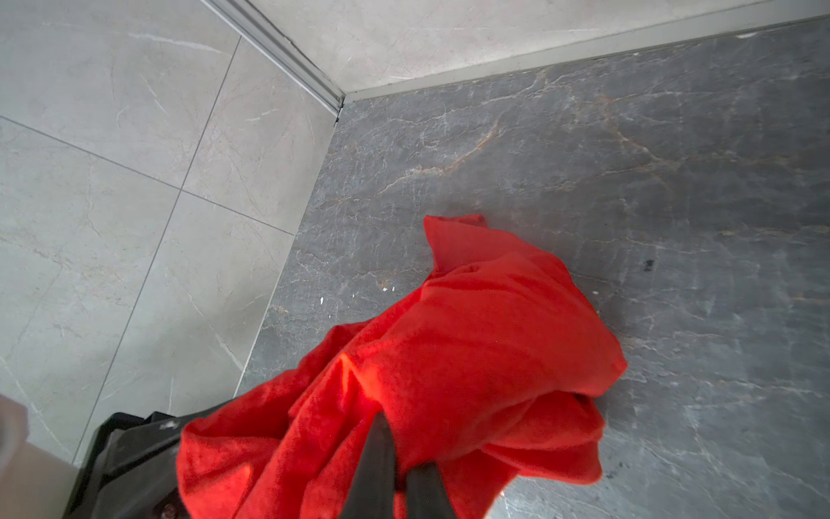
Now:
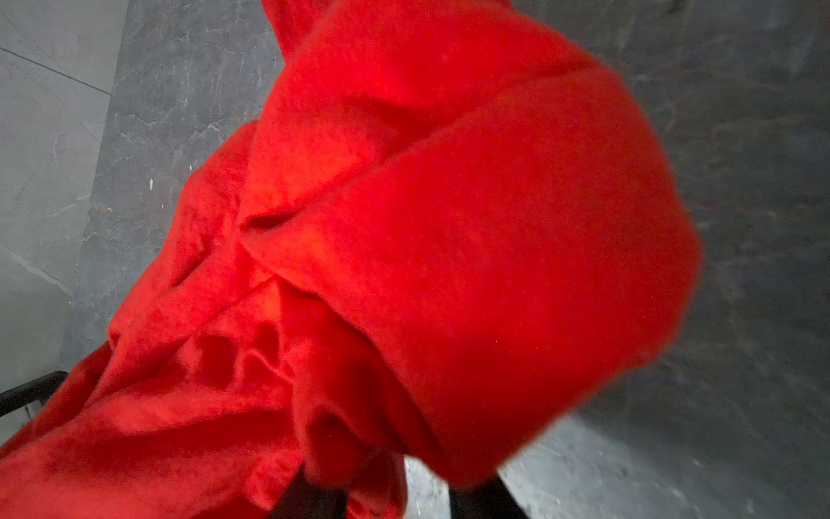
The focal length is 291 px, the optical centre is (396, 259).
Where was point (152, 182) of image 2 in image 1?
[322, 299]
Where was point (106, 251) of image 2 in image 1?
[280, 340]
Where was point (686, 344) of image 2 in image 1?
[675, 450]
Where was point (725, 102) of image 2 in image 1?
[677, 320]
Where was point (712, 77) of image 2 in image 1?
[669, 307]
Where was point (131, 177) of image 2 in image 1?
[306, 293]
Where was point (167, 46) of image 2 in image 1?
[341, 218]
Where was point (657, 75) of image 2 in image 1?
[642, 300]
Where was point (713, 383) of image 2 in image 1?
[692, 476]
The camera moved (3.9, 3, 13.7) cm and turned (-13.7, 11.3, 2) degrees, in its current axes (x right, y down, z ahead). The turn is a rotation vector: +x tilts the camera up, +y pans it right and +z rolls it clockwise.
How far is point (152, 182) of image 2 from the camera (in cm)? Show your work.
Match in image 1: (322, 299)
Lens distortion: small
Without the rotation = (322, 299) rotated by (13.7, -11.3, -2) degrees = (257, 233)
Disparity in x = 257 - 152 = 105 px
Pixels from centre = 257 - 396 = -139 px
Depth = (focal length * move right - pixels from centre * move ahead) / disparity = (291 * 3.9 - (-139) * 13.7) / 105 = (1134.9 - (-1904.3)) / 105 = 3039.2 / 105 = 28.9 cm
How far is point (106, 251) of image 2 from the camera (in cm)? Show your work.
Match in image 1: (280, 340)
Lens distortion: small
Without the rotation = (280, 340) rotated by (13.7, -11.3, -2) degrees = (215, 278)
Disparity in x = 215 - 106 = 109 px
Pixels from centre = 215 - 396 = -181 px
Depth = (focal length * move right - pixels from centre * move ahead) / disparity = (291 * 3.9 - (-181) * 13.7) / 109 = (1134.9 - (-2479.7)) / 109 = 3614.6 / 109 = 33.2 cm
